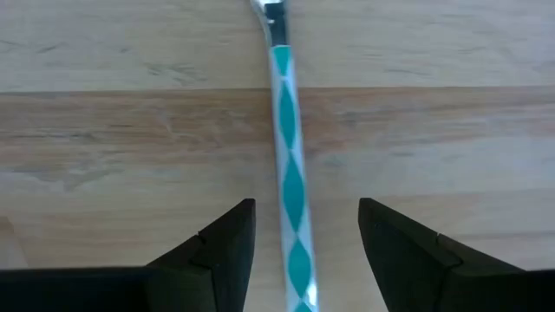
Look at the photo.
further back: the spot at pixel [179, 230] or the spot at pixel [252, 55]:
spot at pixel [179, 230]
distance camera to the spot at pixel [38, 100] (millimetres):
96
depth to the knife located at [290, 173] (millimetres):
111
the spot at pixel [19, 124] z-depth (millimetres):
98
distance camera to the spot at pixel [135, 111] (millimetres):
100
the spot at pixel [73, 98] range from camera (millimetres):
96
